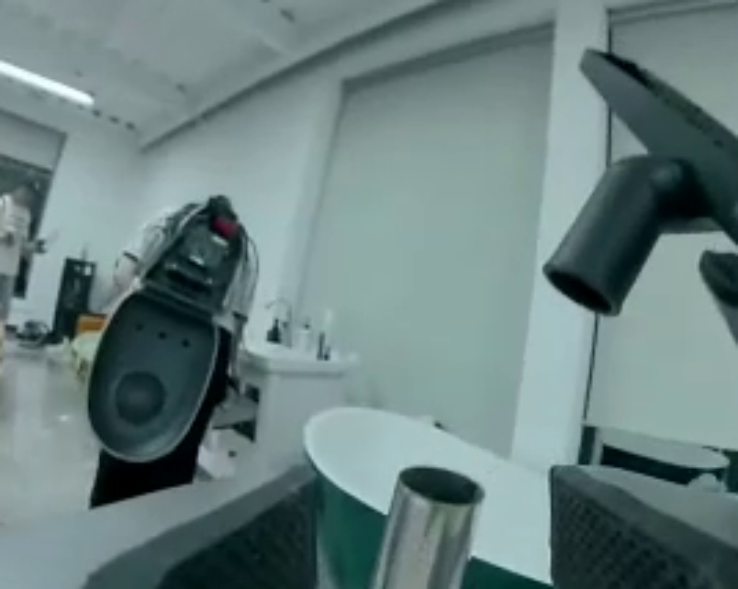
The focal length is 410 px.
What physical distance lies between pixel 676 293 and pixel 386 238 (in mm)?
1431

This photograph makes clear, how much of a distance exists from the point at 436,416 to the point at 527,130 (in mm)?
1397

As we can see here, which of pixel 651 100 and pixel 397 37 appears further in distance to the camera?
pixel 397 37

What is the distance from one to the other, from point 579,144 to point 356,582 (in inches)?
62.93

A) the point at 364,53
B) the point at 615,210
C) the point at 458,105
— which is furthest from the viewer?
the point at 364,53

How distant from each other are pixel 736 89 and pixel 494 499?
69.20 inches

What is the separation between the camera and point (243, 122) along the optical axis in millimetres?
3322

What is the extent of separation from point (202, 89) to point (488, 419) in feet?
13.027

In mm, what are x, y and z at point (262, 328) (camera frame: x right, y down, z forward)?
(-619, 202, 2435)

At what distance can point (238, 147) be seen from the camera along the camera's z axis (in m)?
3.268

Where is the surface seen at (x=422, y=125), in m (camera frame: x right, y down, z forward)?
(0.286, -0.950, 2.201)

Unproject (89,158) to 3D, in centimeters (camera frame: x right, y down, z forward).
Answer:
(-324.4, -149.3, 429.0)

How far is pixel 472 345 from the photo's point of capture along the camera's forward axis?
5.837 ft

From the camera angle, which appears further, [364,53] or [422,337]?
[364,53]

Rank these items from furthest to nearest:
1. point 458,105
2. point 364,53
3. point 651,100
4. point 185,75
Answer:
1. point 185,75
2. point 364,53
3. point 458,105
4. point 651,100

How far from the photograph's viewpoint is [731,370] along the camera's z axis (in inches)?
42.61

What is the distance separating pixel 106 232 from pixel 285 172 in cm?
302.2

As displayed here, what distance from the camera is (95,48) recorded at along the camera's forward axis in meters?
3.217

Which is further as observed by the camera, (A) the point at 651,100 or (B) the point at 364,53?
(B) the point at 364,53

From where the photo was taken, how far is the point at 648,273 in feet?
4.317

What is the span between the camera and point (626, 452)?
1.670 meters

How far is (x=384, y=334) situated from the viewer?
2.120 meters

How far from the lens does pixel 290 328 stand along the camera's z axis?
2261 mm
